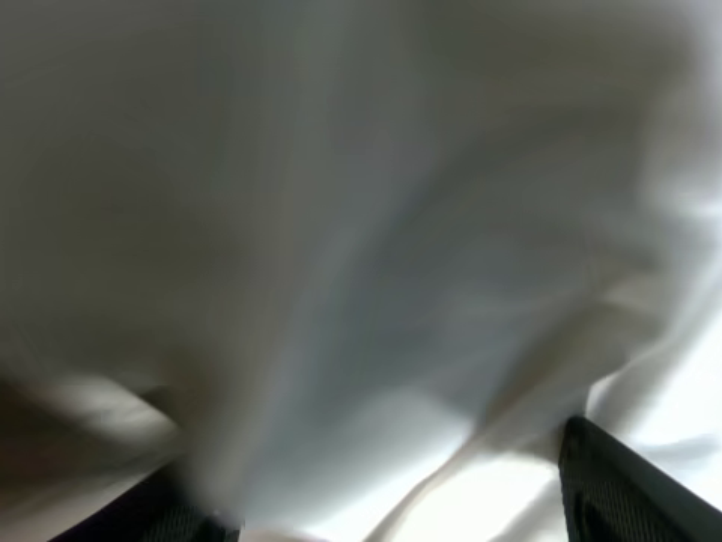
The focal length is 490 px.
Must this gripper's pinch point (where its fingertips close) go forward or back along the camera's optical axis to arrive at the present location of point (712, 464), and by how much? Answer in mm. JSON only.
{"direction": "forward", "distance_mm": 25}

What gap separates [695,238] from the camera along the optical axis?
0.097 m

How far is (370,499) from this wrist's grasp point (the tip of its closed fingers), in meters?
0.012

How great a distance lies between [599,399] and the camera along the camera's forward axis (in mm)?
101

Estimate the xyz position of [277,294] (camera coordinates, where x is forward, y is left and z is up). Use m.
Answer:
(0.081, 0.014, -0.004)

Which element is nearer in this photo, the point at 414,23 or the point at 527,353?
the point at 414,23

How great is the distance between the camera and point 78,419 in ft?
0.259

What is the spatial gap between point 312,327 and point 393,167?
0.030m

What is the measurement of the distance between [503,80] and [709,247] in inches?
2.34

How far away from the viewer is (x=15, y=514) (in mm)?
82

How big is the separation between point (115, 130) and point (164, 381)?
0.039m

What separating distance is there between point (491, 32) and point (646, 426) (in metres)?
0.093

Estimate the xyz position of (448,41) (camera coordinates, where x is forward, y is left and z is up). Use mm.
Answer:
(76, -14, 36)

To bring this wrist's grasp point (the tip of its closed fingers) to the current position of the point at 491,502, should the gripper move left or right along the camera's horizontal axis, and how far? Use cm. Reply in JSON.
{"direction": "right", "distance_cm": 2.3}

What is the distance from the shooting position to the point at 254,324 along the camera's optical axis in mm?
82

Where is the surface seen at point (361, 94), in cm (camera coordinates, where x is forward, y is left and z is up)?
(7.5, 0.0, 2.7)

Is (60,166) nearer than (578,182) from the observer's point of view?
Yes

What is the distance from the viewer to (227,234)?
0.250 ft

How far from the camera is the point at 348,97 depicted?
0.074 metres

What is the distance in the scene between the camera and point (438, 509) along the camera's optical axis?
10.1 cm

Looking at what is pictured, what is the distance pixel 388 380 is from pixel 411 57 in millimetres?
55

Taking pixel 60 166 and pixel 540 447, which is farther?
pixel 540 447

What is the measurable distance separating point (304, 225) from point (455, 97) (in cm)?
3.2

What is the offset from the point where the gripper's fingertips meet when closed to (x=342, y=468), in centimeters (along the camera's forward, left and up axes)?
(-0.2, 0.9, -0.4)

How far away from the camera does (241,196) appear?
75mm
